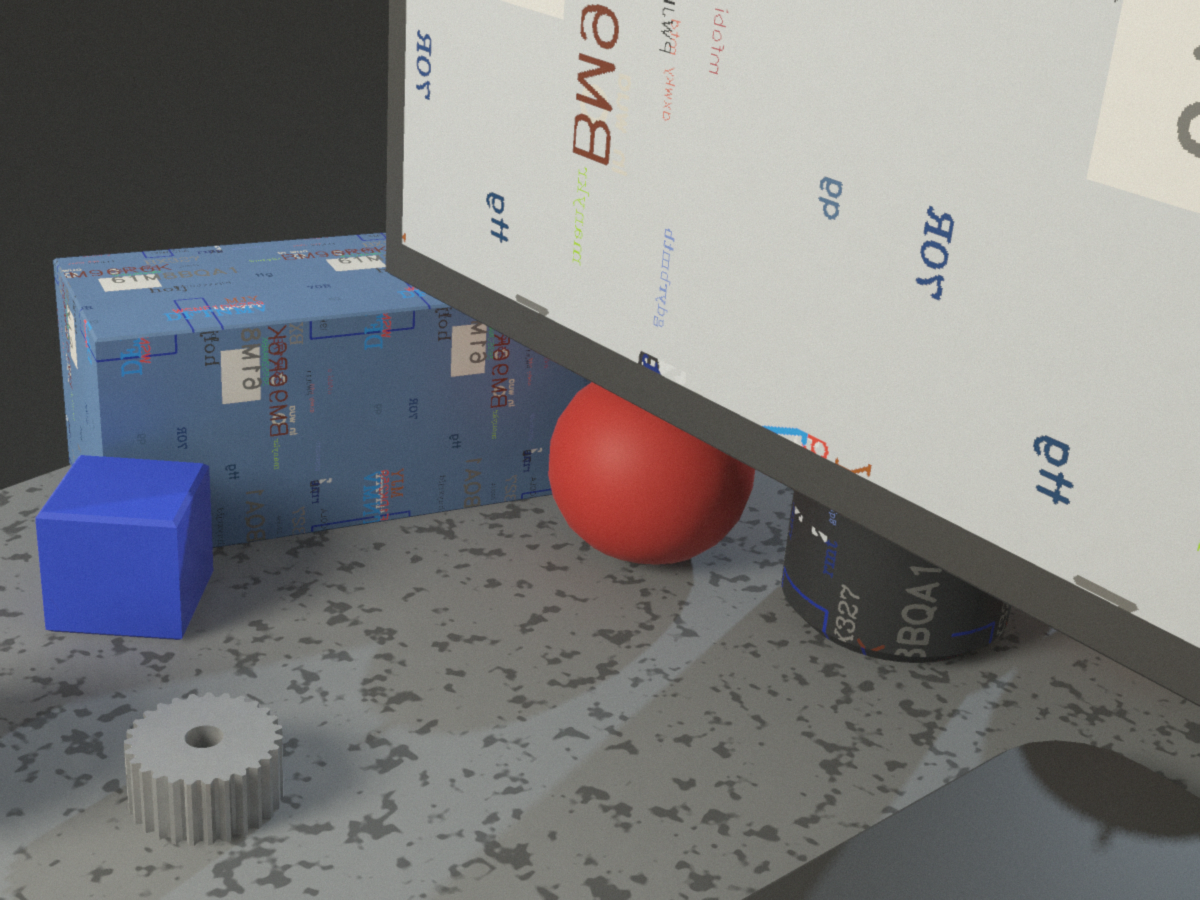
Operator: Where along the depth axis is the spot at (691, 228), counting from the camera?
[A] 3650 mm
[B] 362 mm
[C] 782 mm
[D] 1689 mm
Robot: [B] 362 mm
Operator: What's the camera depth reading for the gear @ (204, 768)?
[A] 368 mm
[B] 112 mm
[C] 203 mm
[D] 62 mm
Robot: [A] 368 mm
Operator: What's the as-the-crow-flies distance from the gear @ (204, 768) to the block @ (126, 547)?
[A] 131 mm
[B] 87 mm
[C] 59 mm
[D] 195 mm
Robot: [B] 87 mm
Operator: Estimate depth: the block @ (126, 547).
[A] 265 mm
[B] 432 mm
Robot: [B] 432 mm
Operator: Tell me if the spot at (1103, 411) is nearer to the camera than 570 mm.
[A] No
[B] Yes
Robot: [B] Yes
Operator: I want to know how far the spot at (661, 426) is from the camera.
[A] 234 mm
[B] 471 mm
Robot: [B] 471 mm
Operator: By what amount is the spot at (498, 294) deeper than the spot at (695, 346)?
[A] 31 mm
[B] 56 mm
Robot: [B] 56 mm
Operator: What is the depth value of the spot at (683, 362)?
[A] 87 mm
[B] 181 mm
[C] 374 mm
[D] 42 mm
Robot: [C] 374 mm
